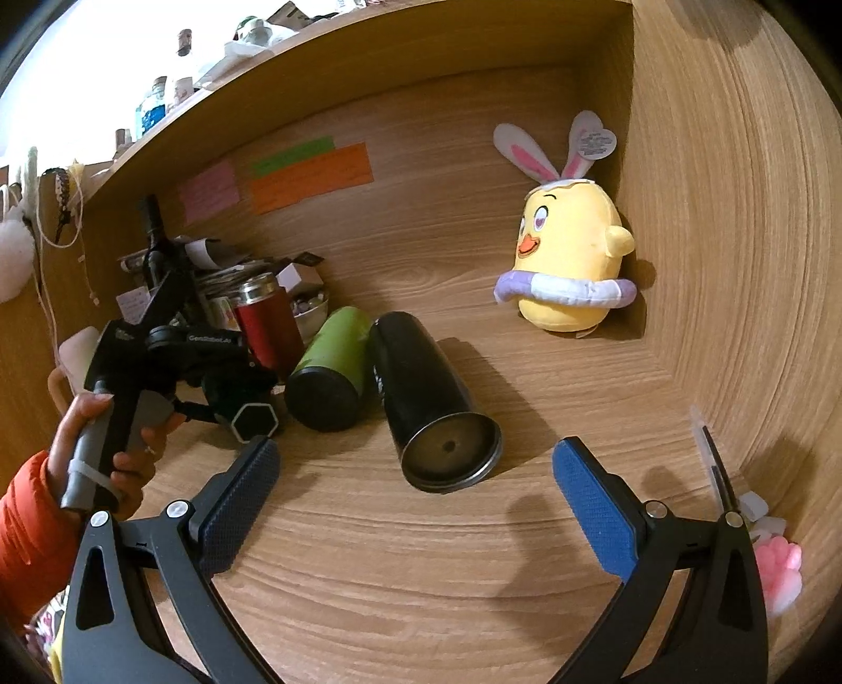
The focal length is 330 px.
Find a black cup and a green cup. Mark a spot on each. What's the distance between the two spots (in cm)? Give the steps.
Black cup: pixel (448, 445), depth ~ 18.6 cm
Green cup: pixel (326, 385), depth ~ 25.0 cm
Offset in the image plane ~ 9.4 cm
Depth offset = 25.0 - 18.6 = 6.4 cm
Straight-line distance = sqrt(offset in the image plane**2 + depth offset**2) = sqrt(9.4**2 + 6.4**2) = 11.4 cm
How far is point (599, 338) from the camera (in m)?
0.33
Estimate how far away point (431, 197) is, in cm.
41.9
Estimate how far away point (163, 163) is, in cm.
30.8
